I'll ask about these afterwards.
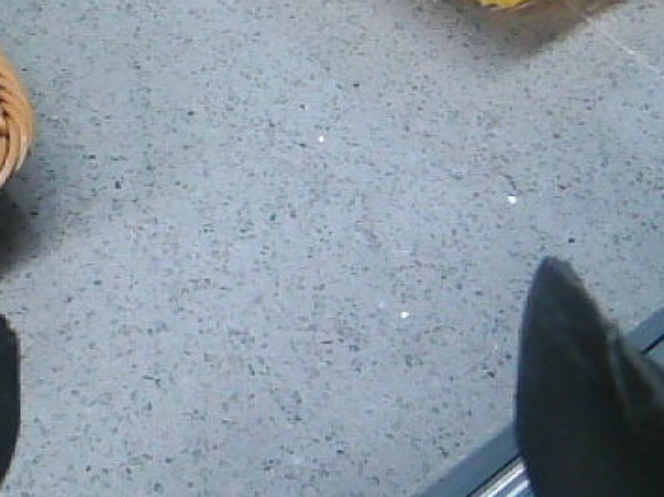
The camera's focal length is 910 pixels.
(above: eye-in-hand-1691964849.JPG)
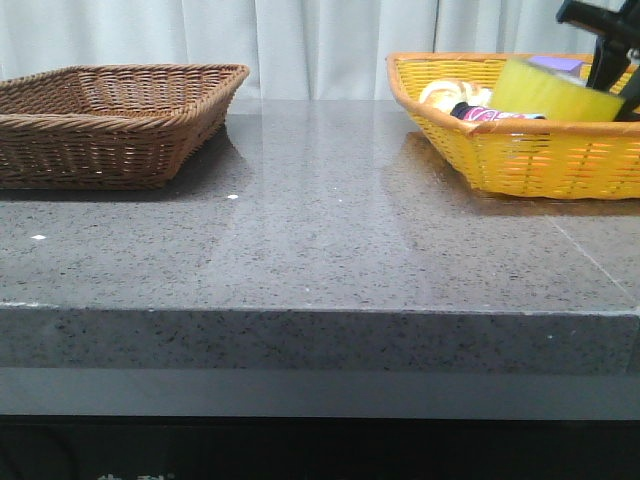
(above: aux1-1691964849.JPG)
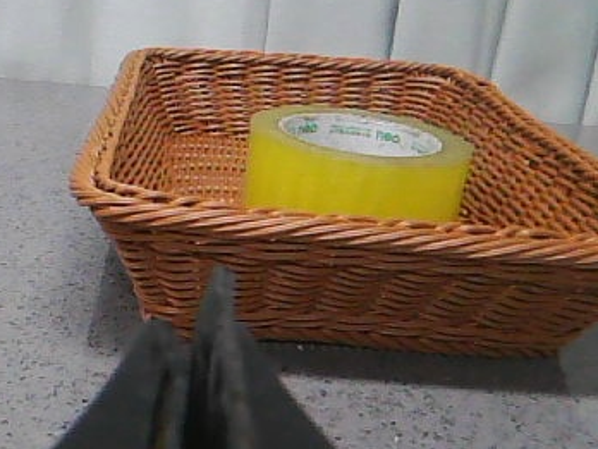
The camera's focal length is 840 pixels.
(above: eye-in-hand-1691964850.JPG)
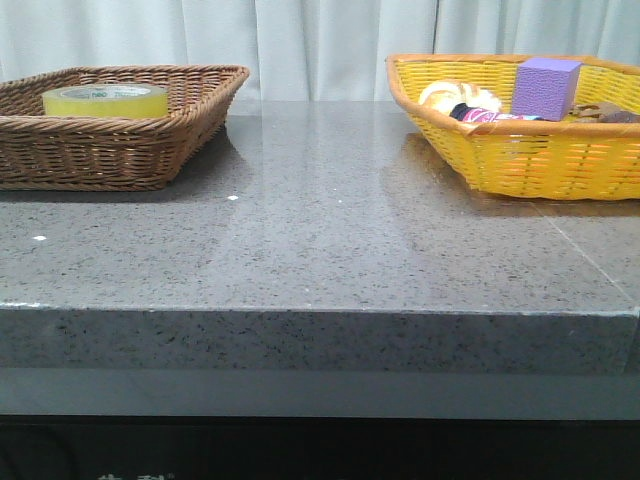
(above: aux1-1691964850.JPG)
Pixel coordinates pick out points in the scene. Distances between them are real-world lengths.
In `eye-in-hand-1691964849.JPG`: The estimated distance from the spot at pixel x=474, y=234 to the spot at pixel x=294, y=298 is 8 cm.
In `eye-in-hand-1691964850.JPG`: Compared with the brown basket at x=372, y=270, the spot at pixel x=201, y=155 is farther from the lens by 23 cm.
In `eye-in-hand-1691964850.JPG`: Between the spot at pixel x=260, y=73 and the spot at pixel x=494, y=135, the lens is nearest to the spot at pixel x=494, y=135.
